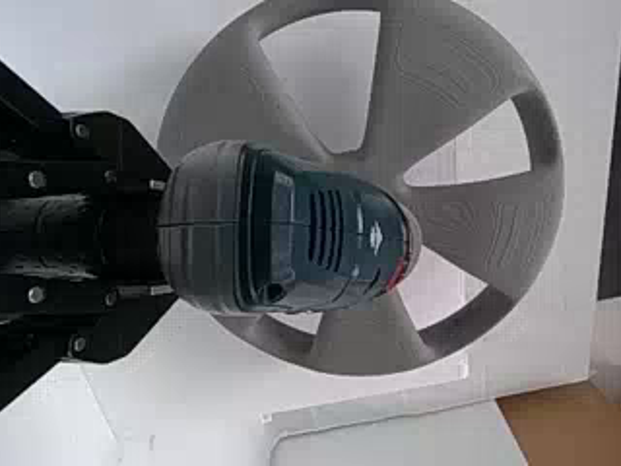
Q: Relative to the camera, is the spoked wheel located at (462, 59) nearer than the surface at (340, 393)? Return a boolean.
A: True
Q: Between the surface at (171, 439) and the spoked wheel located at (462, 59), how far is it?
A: 608 millimeters.
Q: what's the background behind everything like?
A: mostly plain white surfaces
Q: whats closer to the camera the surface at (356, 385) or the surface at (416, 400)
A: The surface at (356, 385).
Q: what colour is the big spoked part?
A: It's grey.
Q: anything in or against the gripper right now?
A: a rounded power-tool-like body with vent slots
